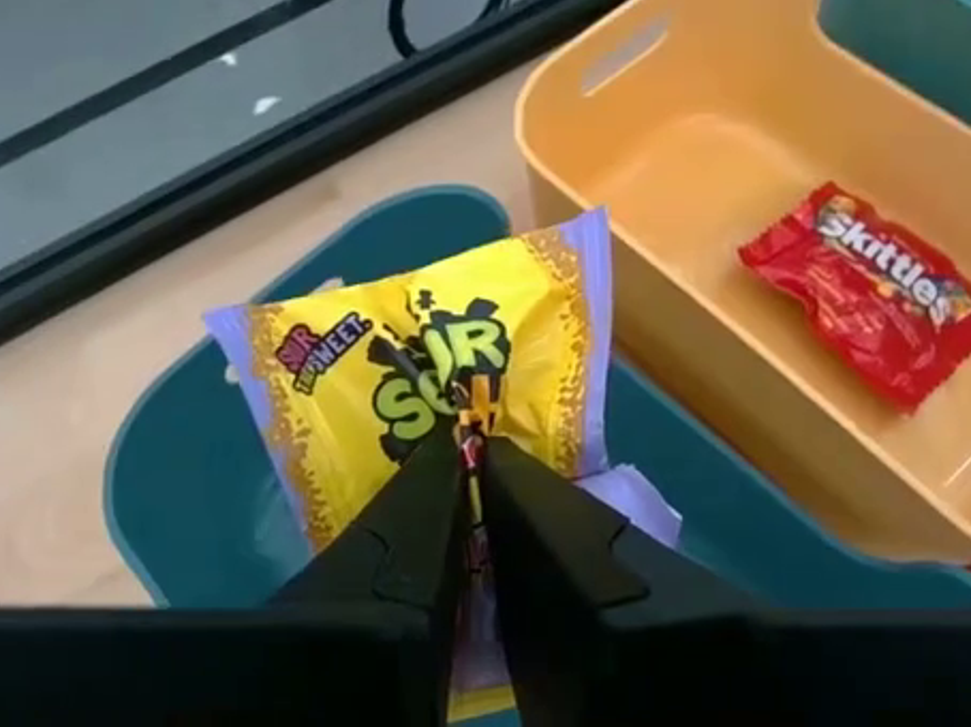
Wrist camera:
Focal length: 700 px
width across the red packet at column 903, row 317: 7.9 cm.
